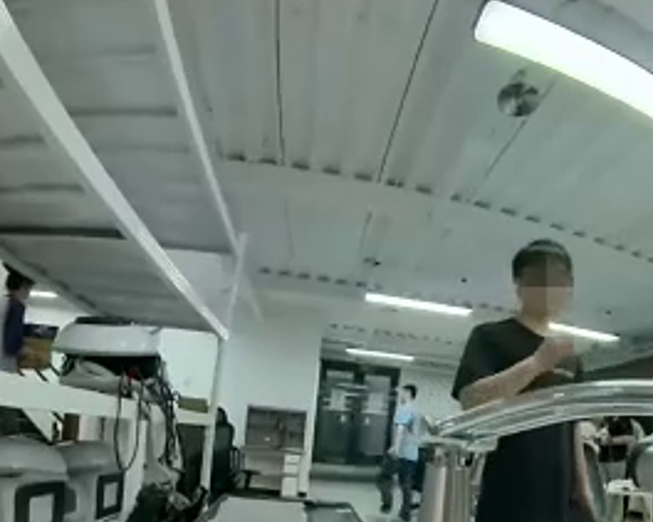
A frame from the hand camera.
Which one is less deep in the scene, point (305, 218) or point (327, 355)?
Options: point (327, 355) | point (305, 218)
point (305, 218)
Which would the camera see as farther away: point (441, 404) or point (340, 90)?
Options: point (441, 404) | point (340, 90)
point (441, 404)
Need depth of point (228, 184) from the camera.
Options: 2.94m | 4.96m
2.94m
In terms of distance from the camera, does point (374, 241) exceed point (649, 152)?
Options: Yes | No
Yes
